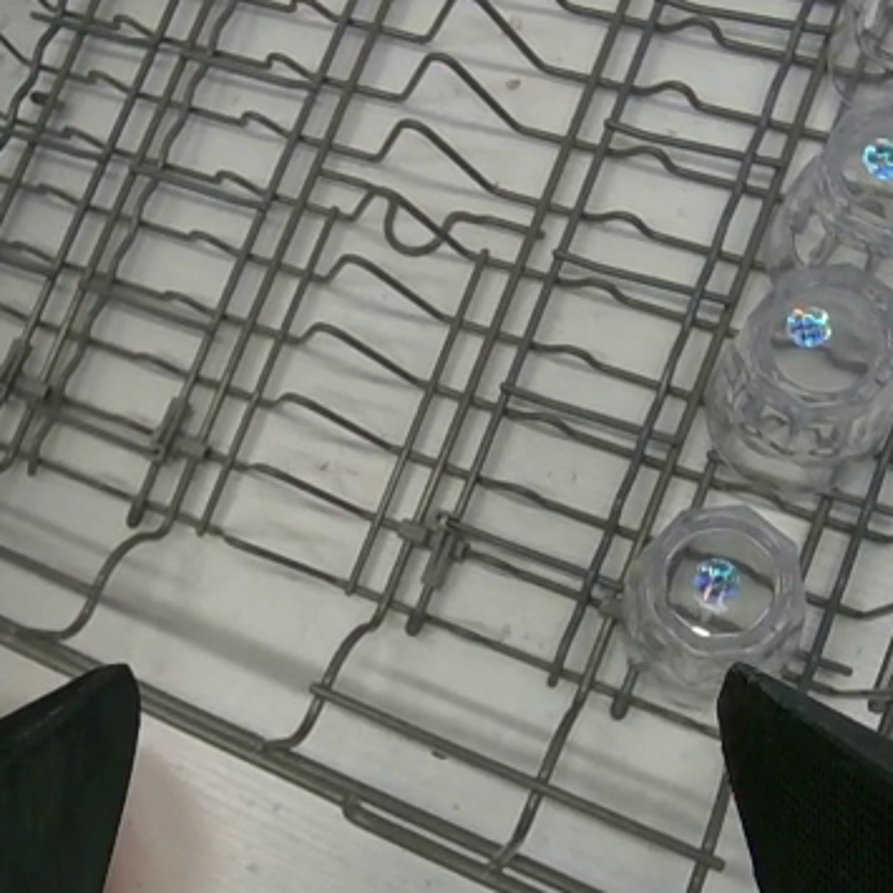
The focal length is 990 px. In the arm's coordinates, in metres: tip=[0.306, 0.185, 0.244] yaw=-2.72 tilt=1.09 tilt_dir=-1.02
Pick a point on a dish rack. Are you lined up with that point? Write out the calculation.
Dish rack: pixel (250, 333)
Spot straight below the gripper: (571, 701)
Offset right in the picture ≈ -0.131 m
Offset up in the picture ≈ 0.157 m
Picture right, in the arm's axes = (cos(yaw), sin(yaw)) = (cos(-2.72), sin(-2.72)) = (-0.912, -0.409)
Picture up, in the arm's axes = (-sin(yaw), cos(yaw)) = (0.409, -0.912)
Move = offset right × picture right + offset up × picture up = -0.131 × (-0.912, -0.409) + 0.157 × (0.409, -0.912) = (0.184, -0.090) m
Goal = tip + move = (0.306, 0.185) + (0.184, -0.090) = (0.490, 0.095) m
Length of the move = √(0.184² + (-0.090)²) = 0.205 m
Lined up (within 0.02 m)? 0.205 ≥ 0.02, so no
